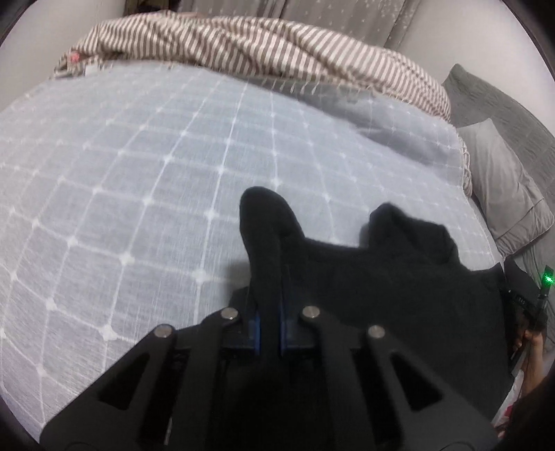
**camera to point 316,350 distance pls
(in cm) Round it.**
6 centimeters

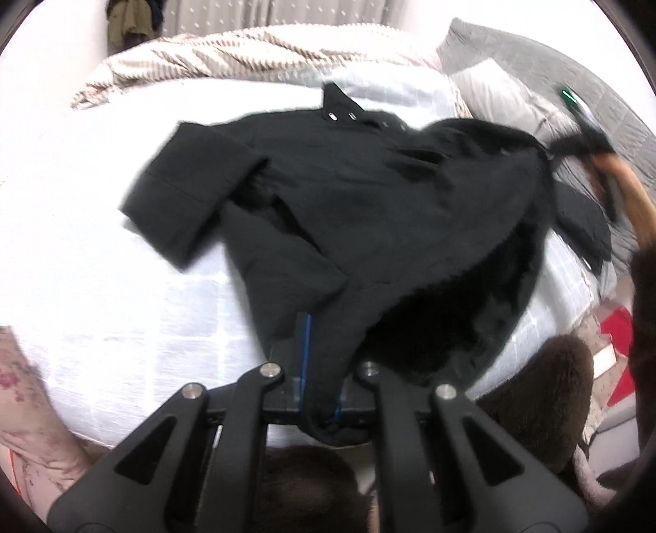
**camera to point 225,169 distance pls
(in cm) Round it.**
28 centimeters

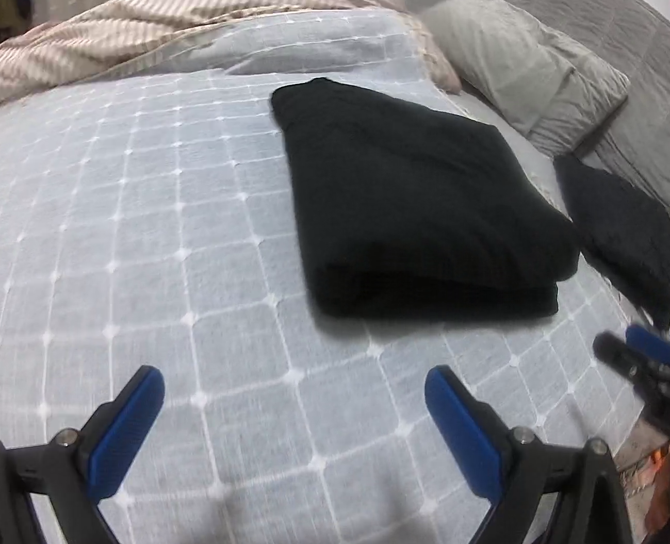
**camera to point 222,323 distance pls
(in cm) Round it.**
26 centimeters

